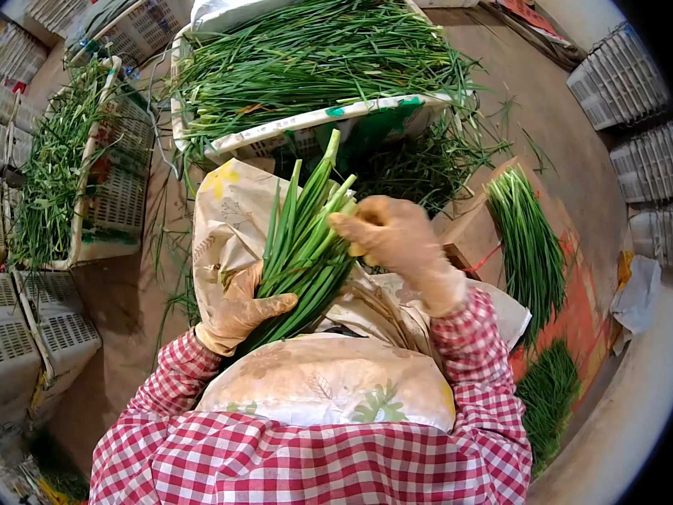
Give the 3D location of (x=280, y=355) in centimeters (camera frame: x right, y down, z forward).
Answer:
(-5.5, 10.4, 24.2)

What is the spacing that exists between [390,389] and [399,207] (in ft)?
0.54

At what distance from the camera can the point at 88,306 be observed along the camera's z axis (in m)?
0.69

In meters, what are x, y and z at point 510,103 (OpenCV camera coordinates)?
(0.844, -0.691, 0.860)

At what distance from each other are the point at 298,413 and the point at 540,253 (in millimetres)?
618

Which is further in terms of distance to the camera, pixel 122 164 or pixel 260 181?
pixel 122 164

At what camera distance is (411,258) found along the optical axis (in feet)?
0.76

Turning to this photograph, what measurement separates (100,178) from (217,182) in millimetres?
503

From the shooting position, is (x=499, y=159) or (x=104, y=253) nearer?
(x=104, y=253)

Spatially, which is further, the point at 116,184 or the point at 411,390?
the point at 116,184

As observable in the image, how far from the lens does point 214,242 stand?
33.6cm

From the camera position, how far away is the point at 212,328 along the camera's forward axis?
0.27 meters

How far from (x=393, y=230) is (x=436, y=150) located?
0.69m

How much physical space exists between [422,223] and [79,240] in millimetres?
727

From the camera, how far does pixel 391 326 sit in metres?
0.37

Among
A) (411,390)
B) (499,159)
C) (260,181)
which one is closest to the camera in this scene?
(411,390)

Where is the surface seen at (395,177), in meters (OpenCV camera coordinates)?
(0.174, -0.215, 0.717)

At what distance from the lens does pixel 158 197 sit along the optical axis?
2.428 feet

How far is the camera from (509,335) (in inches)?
15.13

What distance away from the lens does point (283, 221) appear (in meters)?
0.29

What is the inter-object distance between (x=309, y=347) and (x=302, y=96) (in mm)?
436

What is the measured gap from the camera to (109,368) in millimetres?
722

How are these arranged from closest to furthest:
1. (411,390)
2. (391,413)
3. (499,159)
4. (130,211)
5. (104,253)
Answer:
(391,413) < (411,390) < (104,253) < (130,211) < (499,159)
